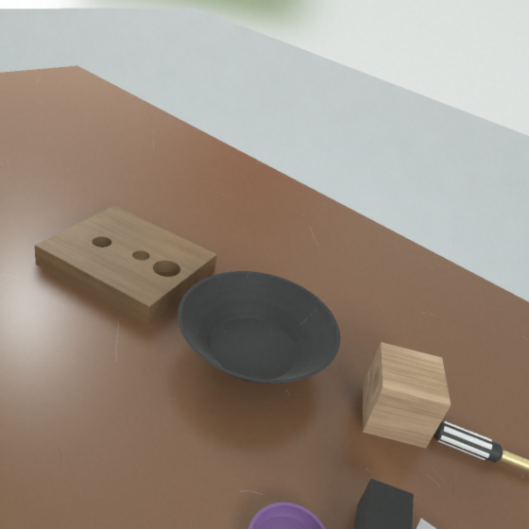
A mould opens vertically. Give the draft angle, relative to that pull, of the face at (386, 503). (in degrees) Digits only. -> 90
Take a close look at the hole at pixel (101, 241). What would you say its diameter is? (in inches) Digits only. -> 0.7
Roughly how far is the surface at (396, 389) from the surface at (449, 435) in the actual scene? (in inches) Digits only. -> 2.6
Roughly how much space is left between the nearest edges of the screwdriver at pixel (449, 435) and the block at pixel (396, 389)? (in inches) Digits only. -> 0.2
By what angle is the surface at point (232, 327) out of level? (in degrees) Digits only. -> 0
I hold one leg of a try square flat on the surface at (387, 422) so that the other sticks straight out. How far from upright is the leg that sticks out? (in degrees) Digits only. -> 90
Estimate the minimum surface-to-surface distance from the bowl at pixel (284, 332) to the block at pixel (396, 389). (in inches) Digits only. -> 1.2
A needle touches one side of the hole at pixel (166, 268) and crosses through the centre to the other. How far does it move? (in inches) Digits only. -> 1.0
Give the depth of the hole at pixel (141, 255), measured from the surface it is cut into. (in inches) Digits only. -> 0.2
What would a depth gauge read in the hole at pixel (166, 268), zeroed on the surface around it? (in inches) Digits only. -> 0.5
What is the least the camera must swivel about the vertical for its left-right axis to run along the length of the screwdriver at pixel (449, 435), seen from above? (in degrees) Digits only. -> 19
